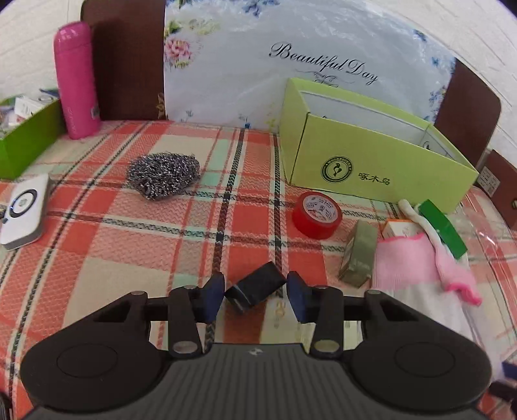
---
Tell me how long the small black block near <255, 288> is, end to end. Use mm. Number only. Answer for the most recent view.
38
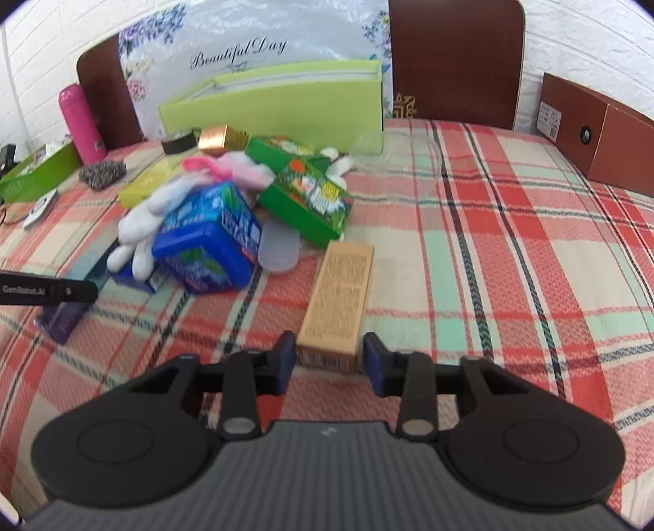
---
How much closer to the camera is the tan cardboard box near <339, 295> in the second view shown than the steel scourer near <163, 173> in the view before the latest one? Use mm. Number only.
27
